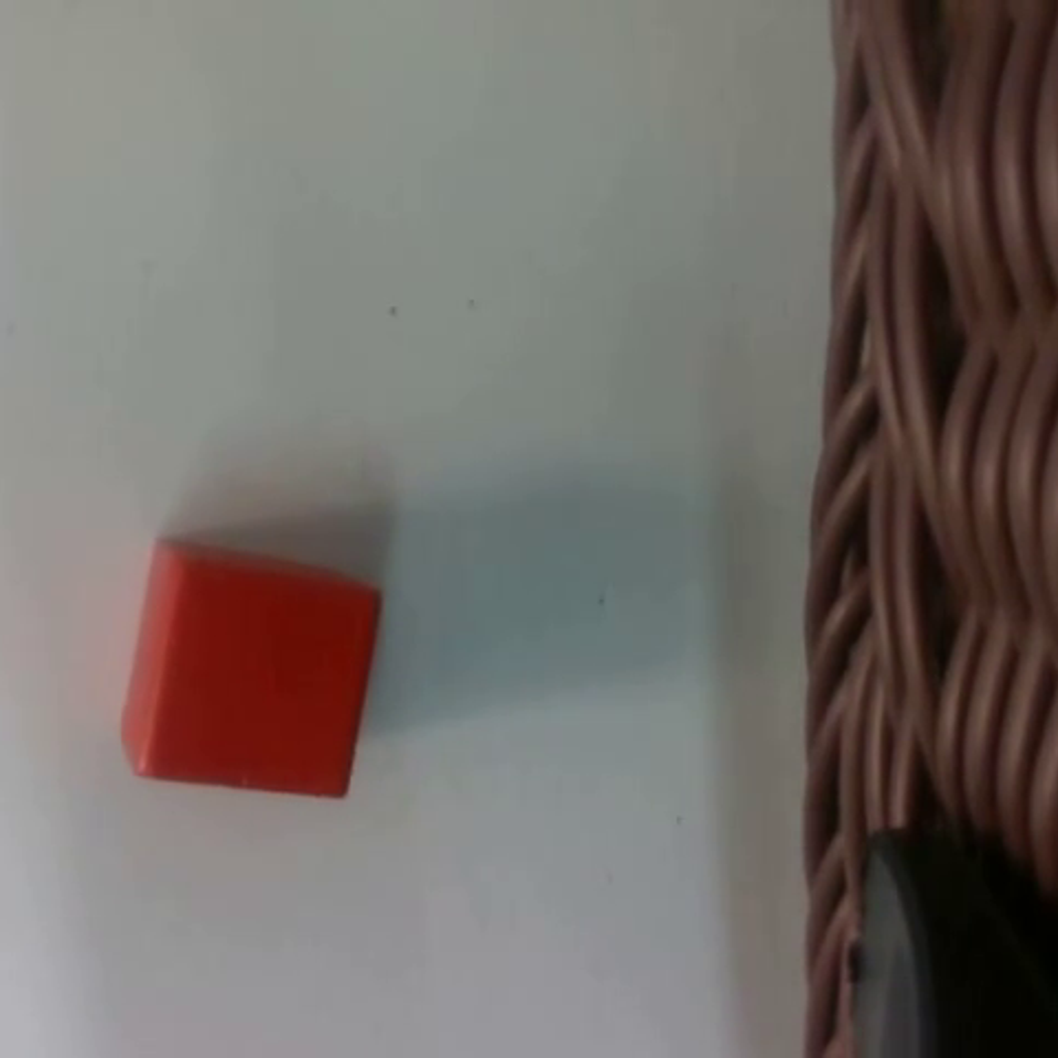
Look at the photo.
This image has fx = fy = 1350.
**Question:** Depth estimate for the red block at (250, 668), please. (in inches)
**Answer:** 7.2

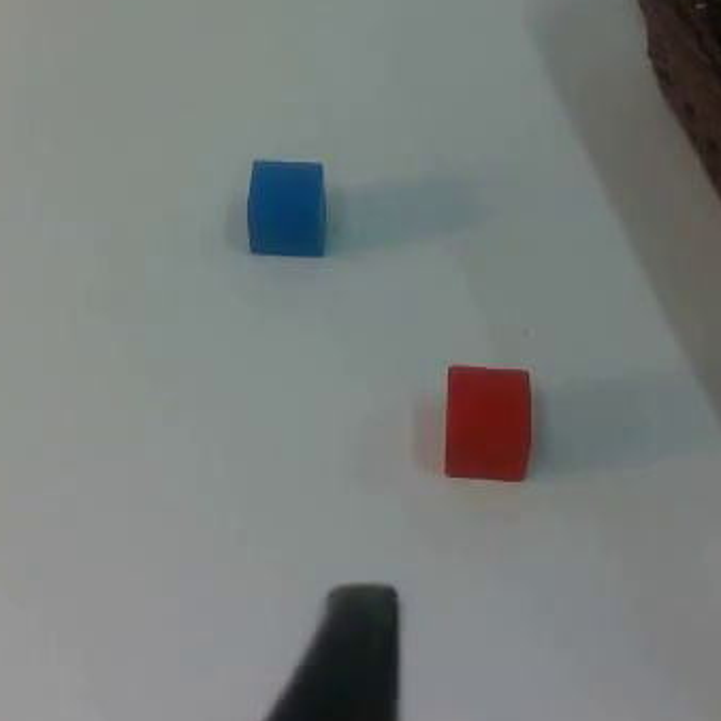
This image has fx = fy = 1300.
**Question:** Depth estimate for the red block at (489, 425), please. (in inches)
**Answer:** 17.9

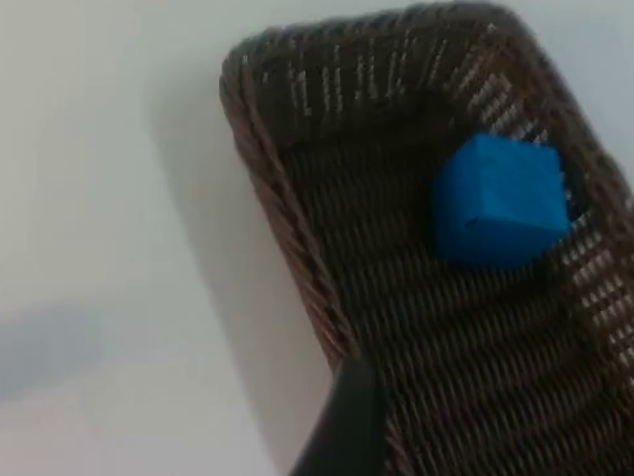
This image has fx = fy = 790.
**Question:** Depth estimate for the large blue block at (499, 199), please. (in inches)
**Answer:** 15.6

